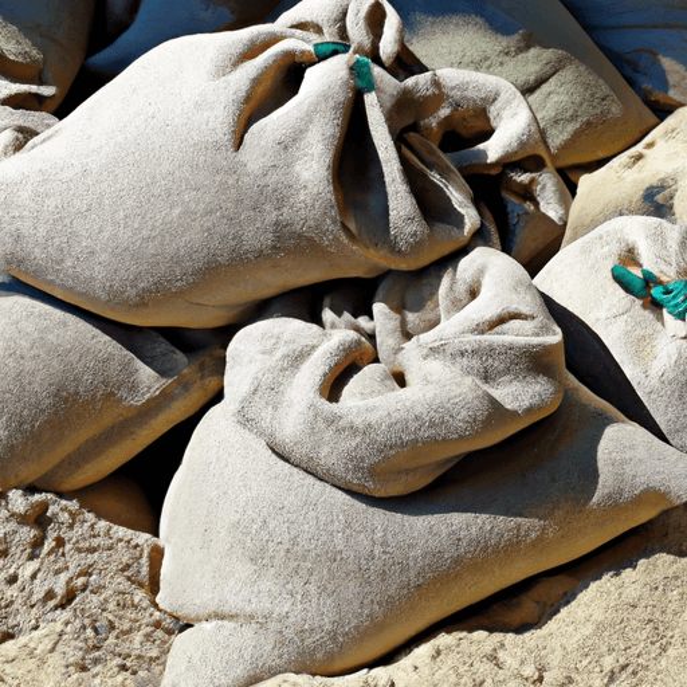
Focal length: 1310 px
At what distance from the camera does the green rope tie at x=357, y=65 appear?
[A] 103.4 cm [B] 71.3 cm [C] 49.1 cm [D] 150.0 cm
A

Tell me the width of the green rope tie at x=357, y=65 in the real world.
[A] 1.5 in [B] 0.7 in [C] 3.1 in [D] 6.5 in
B

